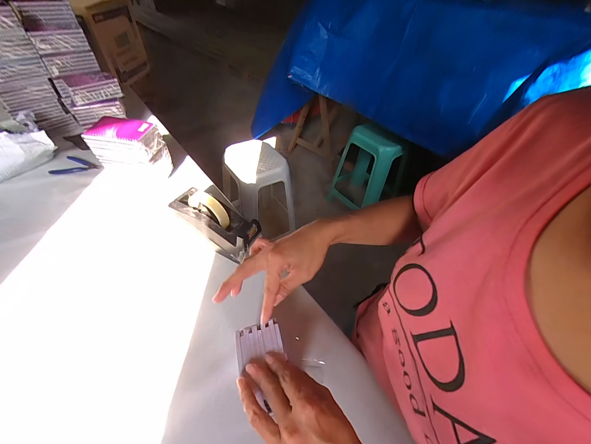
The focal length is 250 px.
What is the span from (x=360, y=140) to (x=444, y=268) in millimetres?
1347

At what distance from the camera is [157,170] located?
2.197ft

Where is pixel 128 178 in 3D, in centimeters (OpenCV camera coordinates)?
(-40.8, -10.6, 60.5)

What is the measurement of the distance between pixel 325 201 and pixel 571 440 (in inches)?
69.24

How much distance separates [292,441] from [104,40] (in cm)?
138.8

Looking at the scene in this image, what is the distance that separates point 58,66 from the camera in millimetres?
736

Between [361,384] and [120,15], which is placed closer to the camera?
[361,384]

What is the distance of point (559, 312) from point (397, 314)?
141 mm

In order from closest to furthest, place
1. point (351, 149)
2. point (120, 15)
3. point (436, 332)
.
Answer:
point (436, 332), point (120, 15), point (351, 149)

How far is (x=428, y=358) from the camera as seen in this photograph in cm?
23.6

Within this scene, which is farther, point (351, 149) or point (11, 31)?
point (351, 149)

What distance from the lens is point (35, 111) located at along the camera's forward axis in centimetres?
75.6

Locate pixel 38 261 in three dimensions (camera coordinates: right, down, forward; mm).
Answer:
(-514, 79, 496)

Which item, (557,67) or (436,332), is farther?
(557,67)

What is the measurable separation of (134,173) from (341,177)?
1.462 m

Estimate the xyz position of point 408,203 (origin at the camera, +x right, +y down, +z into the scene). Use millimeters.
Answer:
(162, -26, 356)

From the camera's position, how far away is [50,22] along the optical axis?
28.12 inches

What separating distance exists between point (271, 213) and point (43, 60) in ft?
4.027

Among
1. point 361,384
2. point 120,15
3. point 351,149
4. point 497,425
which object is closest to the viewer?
point 497,425

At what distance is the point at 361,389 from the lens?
1.279 feet

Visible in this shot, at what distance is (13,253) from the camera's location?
536mm

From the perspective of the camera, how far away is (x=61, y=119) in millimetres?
805

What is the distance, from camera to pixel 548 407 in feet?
0.515
